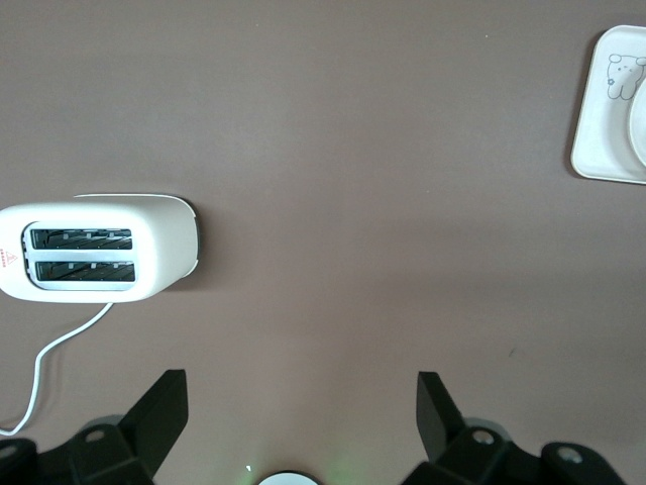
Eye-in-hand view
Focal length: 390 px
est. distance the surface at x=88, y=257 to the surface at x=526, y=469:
54.0 centimeters
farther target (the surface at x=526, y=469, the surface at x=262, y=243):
the surface at x=262, y=243
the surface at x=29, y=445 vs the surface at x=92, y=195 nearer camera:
the surface at x=29, y=445
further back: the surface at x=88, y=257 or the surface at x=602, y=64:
the surface at x=602, y=64
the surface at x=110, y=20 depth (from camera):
58.2 centimeters
